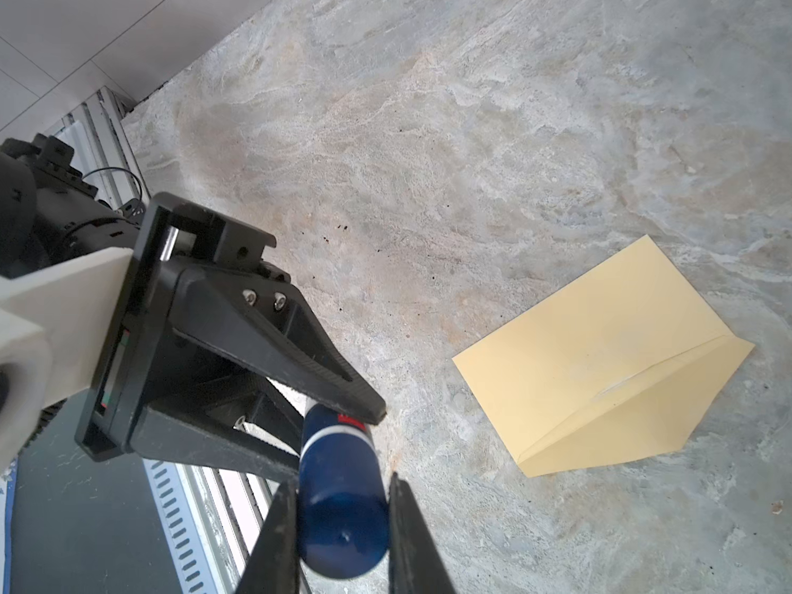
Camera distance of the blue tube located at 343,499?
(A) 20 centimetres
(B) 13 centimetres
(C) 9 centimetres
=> C
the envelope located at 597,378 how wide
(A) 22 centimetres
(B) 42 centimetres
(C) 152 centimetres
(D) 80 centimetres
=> A
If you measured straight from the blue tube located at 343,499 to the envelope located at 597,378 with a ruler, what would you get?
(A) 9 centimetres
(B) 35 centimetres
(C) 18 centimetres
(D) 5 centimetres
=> B
